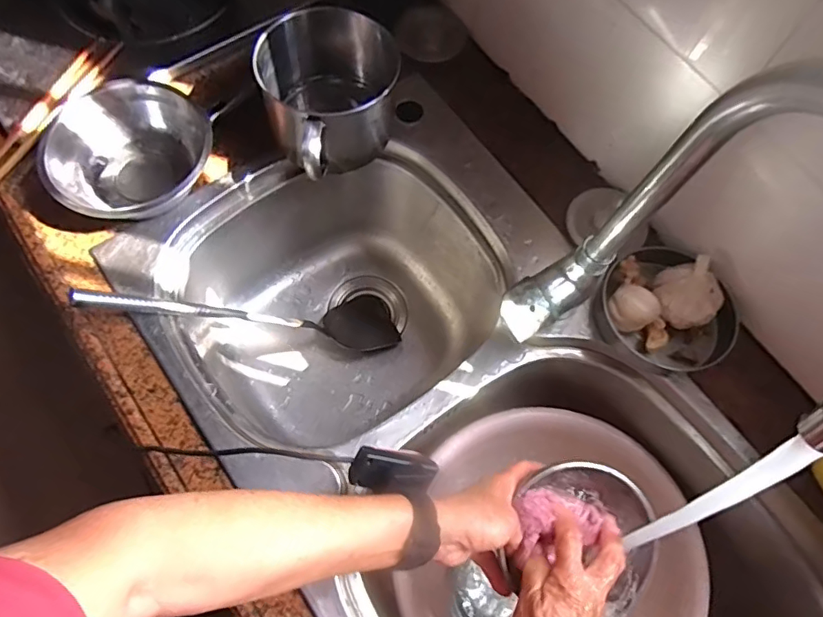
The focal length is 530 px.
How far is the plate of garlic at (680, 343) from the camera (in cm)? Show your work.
Opposite edges: (604, 277), (734, 345)
Actual span ≈ 14.2 cm
Span in the image = sqrt((734 - 604)^2 + (345 - 277)^2) = 147 px
Distance from the camera = focal length * actual span / span in the image = 530 * 14.2 / 147 = 51.2 cm
